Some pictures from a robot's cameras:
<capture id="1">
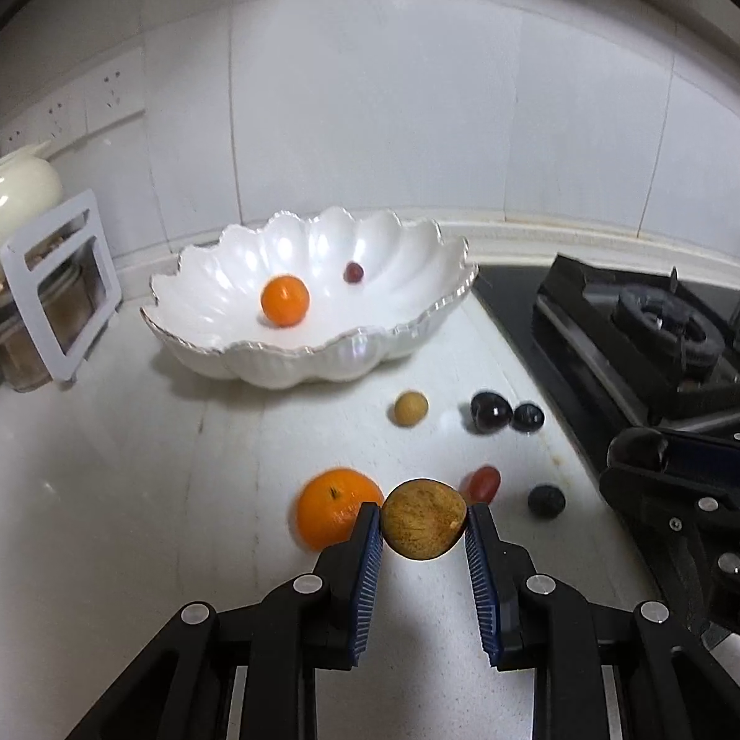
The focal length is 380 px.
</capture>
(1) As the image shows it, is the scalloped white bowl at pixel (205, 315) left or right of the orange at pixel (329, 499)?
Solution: left
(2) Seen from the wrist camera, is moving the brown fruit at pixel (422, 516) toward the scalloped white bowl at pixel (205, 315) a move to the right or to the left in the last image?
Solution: left
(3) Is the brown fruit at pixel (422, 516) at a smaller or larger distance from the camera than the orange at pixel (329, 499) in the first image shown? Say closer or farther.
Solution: closer
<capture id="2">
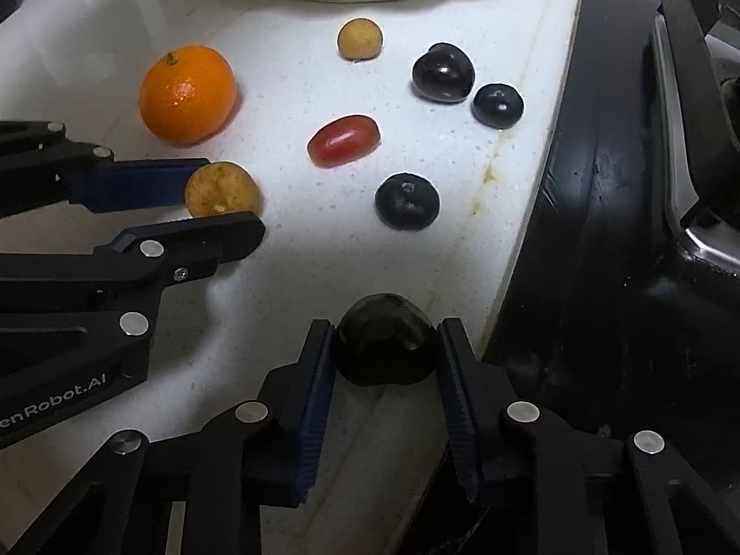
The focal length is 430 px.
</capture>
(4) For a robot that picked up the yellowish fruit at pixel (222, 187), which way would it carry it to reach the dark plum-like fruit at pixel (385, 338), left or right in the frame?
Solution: right
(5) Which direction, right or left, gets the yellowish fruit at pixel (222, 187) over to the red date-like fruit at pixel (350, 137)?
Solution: right
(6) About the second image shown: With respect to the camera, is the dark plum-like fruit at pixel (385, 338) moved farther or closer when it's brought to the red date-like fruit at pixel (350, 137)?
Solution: farther
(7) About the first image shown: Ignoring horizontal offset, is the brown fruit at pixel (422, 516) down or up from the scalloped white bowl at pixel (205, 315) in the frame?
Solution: down
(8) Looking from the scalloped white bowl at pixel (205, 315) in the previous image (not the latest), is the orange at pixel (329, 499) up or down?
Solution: down
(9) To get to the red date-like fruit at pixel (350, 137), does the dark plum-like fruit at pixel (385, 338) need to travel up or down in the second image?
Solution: up
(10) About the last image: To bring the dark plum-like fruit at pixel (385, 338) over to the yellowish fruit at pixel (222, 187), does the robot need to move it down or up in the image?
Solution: up
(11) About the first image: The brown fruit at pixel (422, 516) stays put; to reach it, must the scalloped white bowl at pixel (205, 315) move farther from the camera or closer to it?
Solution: closer
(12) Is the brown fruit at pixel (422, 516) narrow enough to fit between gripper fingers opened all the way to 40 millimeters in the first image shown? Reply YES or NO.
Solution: YES
